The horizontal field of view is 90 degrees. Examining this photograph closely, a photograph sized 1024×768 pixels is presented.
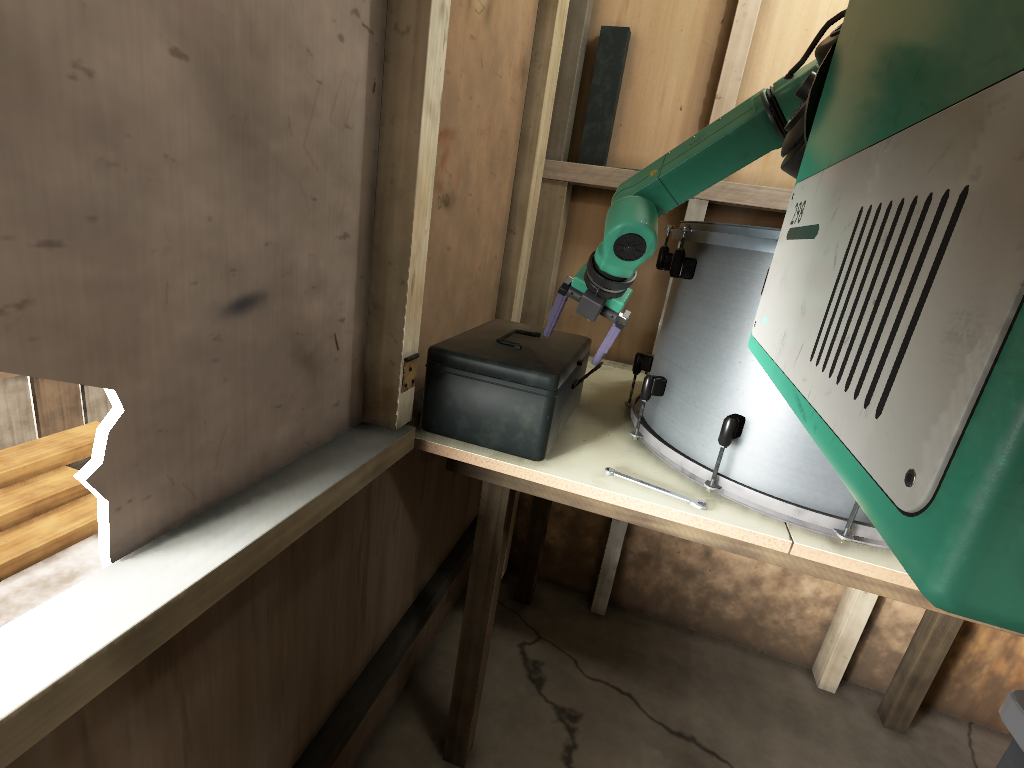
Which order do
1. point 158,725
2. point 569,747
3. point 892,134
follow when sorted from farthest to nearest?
point 569,747 > point 158,725 > point 892,134

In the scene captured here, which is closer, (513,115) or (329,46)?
(329,46)

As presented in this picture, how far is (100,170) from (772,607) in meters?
1.69

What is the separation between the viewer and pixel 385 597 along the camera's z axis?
987 millimetres

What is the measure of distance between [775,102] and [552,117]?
80.0 cm

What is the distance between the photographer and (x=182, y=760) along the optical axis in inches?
21.60

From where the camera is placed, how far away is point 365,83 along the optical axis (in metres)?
0.58

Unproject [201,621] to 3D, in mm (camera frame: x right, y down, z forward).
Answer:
(-320, 245, 529)

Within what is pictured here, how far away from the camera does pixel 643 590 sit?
1560 mm

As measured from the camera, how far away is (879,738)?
4.201 ft

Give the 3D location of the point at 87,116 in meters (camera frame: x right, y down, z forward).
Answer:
(-0.272, -0.172, 0.329)

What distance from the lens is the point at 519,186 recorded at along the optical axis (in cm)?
114.8

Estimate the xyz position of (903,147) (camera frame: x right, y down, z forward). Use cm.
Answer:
(10.9, -6.6, 14.3)

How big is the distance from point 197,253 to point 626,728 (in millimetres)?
1315

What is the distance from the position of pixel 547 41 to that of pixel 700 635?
63.28 inches

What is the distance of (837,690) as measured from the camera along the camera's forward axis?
1.41 meters

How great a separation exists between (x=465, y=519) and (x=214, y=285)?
106.9 centimetres

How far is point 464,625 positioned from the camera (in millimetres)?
963

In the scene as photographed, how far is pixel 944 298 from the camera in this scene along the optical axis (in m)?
0.10

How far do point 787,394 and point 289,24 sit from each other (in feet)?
1.71

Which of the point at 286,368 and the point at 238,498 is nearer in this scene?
the point at 238,498

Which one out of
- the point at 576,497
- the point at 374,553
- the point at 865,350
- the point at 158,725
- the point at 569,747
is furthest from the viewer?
the point at 569,747

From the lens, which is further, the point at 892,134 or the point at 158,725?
the point at 158,725
